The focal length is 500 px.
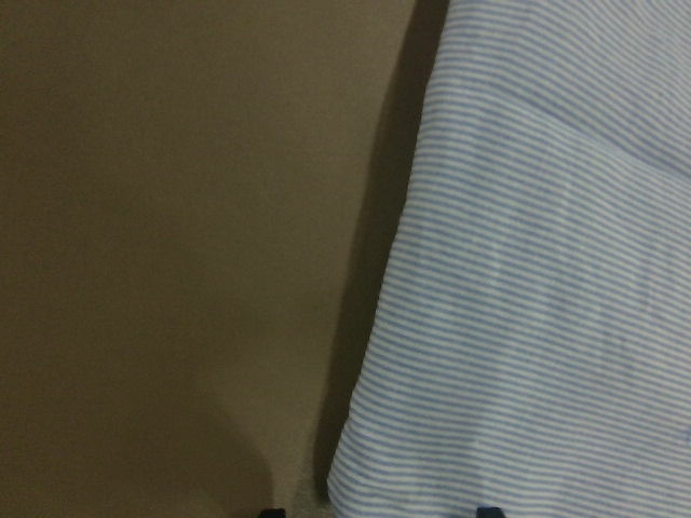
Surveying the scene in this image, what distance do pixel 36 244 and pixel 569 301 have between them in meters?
0.153

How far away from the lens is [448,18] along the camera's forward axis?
0.149 m

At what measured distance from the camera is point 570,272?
0.155m

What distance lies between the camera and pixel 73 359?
0.133 m

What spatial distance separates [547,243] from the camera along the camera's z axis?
0.152 meters

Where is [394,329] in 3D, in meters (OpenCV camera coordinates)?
(0.014, 0.020, 0.147)

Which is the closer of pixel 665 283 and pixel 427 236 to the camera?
pixel 427 236

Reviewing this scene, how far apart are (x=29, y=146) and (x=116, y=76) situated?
29mm

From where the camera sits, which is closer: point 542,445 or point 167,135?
point 167,135

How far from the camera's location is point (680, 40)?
0.556 feet

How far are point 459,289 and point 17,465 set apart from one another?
5.03 inches

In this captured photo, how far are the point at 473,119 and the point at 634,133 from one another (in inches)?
2.37

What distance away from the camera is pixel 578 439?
0.165 m

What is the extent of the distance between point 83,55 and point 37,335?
7.4cm

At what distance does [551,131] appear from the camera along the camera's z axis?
151mm

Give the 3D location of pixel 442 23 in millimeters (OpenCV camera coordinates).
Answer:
(30, -75, 158)

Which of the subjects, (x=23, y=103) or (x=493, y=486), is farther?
(x=493, y=486)

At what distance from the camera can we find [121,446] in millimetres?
136

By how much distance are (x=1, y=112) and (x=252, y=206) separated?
6.7 centimetres

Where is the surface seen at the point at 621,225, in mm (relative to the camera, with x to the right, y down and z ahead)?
(89, -12, 161)

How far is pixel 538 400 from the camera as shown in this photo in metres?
0.158
